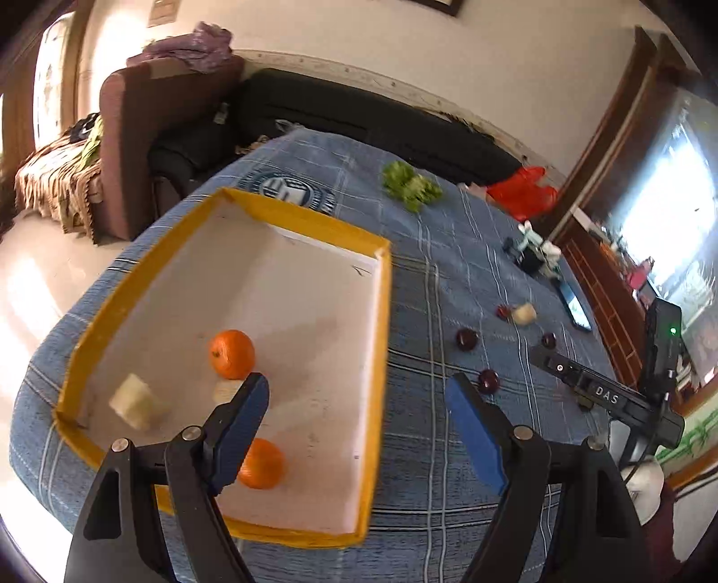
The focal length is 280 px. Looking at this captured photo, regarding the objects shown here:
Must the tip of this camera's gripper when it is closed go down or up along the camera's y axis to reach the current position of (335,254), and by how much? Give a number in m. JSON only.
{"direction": "up", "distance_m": 0.093}

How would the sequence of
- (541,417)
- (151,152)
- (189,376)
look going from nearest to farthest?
1. (189,376)
2. (541,417)
3. (151,152)

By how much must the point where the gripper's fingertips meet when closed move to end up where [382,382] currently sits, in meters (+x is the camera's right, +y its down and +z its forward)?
(0.019, 0.026, 0.069)

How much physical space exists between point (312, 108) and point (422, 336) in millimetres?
1469

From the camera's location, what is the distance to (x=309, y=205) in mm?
394

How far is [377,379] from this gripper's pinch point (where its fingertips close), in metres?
0.087

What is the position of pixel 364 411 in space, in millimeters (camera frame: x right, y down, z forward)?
(6, 91, 216)

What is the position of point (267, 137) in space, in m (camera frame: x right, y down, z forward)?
(-0.484, -0.880, 1.231)

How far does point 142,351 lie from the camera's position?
17.5cm

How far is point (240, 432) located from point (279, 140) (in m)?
0.608

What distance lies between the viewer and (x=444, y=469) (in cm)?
20.4

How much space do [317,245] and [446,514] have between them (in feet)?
1.067

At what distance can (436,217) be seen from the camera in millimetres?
516

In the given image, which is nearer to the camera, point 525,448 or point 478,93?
point 525,448

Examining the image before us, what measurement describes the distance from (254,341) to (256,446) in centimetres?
9.9

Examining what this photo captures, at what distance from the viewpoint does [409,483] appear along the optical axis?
188mm

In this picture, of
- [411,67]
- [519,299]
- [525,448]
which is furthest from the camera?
[411,67]

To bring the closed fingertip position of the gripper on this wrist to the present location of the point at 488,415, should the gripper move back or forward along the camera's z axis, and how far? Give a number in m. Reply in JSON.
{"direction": "back", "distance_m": 0.053}

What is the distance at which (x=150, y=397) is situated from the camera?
0.447 feet

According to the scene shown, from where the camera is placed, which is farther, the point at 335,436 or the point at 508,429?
the point at 335,436

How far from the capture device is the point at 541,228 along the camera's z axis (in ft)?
4.898

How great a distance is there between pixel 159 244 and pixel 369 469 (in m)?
0.261

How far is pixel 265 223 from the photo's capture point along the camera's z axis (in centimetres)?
32.4

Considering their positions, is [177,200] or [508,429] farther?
[177,200]

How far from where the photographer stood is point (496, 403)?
272mm

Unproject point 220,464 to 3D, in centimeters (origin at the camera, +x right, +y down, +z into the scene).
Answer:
(-4.1, 4.9, 6.5)

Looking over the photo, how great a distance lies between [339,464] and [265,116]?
1640mm
